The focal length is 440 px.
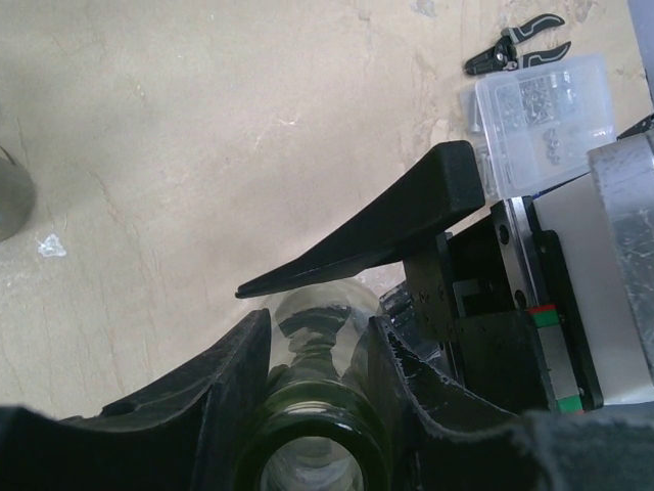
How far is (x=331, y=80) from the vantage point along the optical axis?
16.54 inches

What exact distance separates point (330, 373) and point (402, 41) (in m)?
0.420

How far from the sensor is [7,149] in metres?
0.319

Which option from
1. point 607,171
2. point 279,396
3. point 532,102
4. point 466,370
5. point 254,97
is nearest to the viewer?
point 607,171

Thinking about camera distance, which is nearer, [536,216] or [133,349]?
[536,216]

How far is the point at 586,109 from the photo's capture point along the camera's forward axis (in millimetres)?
509

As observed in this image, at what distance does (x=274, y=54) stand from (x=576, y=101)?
35.6 centimetres

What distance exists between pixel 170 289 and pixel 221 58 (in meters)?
0.199

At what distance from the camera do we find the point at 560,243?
120 millimetres

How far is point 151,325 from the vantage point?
362 millimetres

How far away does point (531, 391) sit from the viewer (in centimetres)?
12.1

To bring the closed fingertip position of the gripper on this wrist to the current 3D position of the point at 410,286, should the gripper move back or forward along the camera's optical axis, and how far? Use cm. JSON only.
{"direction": "forward", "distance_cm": 6.1}

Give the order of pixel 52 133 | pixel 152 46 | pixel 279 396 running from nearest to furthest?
pixel 279 396 → pixel 52 133 → pixel 152 46

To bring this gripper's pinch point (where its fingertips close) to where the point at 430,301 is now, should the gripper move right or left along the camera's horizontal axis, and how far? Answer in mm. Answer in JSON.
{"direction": "right", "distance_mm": 46}

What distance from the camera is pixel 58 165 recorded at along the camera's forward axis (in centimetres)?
33.1

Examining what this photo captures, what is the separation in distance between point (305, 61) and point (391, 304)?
0.251m

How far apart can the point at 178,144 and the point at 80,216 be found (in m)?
0.093

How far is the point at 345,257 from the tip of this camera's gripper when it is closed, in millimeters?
27

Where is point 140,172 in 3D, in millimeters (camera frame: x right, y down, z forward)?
(-148, -58, 355)

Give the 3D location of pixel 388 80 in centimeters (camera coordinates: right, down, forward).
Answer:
(6.3, -16.8, 44.7)

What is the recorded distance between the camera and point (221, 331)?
0.386m

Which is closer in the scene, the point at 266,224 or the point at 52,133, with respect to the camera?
the point at 52,133

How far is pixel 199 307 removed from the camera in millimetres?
378

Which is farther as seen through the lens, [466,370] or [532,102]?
[532,102]

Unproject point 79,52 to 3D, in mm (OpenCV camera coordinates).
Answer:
(-186, -144, 335)

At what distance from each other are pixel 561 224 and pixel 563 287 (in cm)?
1.7

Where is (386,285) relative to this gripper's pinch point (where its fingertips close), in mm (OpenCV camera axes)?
(64, 17, 306)
